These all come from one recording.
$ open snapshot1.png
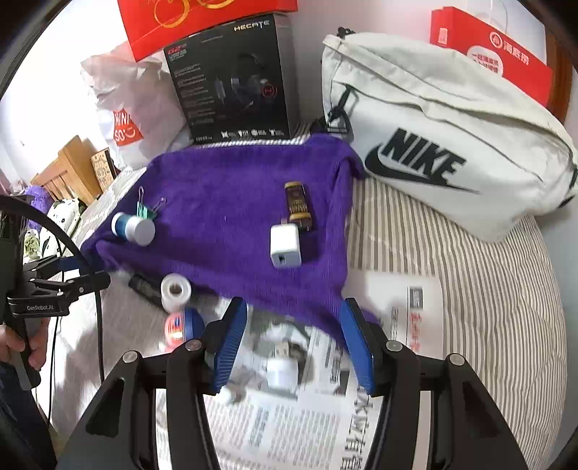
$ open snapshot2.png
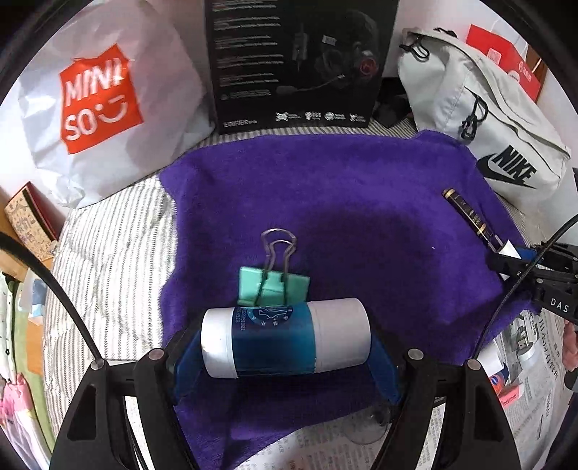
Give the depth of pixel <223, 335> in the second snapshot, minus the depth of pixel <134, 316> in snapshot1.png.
-110 mm
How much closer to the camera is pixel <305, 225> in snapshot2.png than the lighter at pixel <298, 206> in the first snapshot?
69 mm
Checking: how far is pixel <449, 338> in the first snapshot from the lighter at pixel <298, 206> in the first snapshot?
Approx. 206 mm
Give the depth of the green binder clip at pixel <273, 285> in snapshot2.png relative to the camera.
Approx. 131 mm
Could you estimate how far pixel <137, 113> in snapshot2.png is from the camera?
Approx. 126 mm
